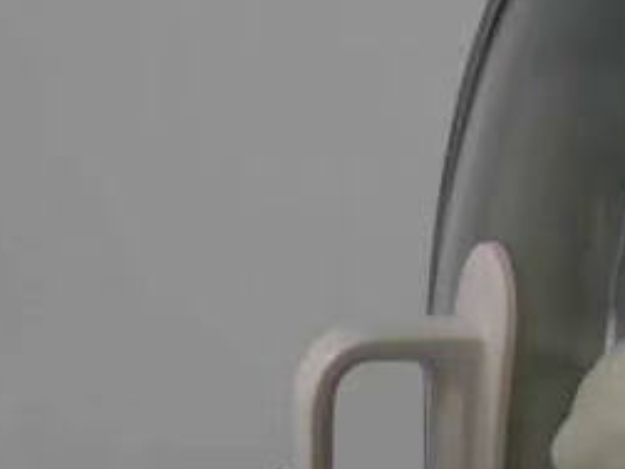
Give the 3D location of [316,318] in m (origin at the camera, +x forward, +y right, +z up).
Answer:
(0.478, 0.001, -0.050)

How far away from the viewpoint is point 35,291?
0.47m

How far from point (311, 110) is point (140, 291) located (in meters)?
0.15

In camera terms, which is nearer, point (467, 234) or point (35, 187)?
point (467, 234)

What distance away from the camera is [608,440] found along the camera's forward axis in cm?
23.7

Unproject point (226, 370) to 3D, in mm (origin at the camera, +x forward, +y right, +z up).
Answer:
(471, -51, -80)

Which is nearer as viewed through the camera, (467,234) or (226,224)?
(467,234)

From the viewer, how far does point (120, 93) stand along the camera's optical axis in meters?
0.48

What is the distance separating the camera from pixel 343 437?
0.48 metres

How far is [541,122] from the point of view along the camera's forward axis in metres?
0.28

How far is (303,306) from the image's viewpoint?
0.48 metres

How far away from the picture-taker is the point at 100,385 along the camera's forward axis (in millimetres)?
464

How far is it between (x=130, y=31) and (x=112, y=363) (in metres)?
0.19

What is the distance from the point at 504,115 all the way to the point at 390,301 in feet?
0.72

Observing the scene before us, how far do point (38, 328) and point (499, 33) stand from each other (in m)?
0.32

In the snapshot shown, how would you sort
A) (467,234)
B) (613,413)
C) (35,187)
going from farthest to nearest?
(35,187) → (467,234) → (613,413)

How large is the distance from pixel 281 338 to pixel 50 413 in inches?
5.57

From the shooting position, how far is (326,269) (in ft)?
1.58

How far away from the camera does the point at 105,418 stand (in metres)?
0.46

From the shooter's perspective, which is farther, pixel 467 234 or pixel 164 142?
pixel 164 142

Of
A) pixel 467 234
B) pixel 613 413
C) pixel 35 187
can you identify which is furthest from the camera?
pixel 35 187

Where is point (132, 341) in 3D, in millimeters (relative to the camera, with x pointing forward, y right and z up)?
(468, -106, -63)

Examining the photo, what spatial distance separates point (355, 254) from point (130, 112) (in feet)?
0.51
